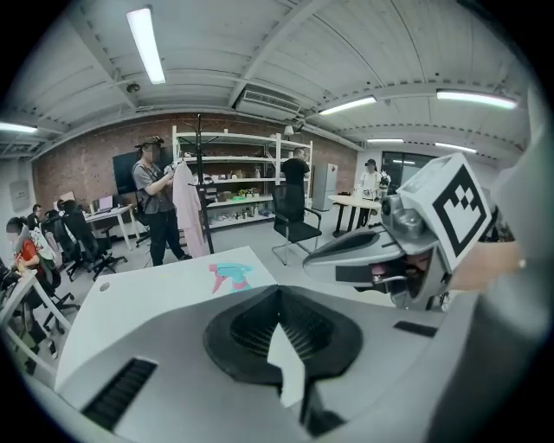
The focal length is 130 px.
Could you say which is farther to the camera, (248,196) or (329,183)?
(329,183)

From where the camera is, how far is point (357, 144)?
4810 mm

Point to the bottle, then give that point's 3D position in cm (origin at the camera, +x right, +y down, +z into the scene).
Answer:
(229, 274), at (-18.3, 21.1, 48.1)

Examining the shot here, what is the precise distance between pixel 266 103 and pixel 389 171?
5.58m

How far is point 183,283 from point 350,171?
21.959 ft

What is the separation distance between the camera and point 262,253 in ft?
6.62

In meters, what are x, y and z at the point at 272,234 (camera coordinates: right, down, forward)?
(-0.078, 0.253, 2.633)

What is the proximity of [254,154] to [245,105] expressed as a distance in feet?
3.84

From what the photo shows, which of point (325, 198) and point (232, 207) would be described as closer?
point (232, 207)

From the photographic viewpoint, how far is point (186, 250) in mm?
1900

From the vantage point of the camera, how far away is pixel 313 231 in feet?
5.53

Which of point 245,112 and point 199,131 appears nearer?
point 199,131

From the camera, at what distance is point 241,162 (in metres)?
2.93

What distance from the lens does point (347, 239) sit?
167mm

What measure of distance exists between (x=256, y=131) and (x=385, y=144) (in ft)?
17.65

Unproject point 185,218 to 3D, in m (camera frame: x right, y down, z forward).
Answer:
(-0.891, -0.031, 1.140)

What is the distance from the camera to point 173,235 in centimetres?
141.8

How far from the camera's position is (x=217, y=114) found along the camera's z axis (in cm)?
237.2
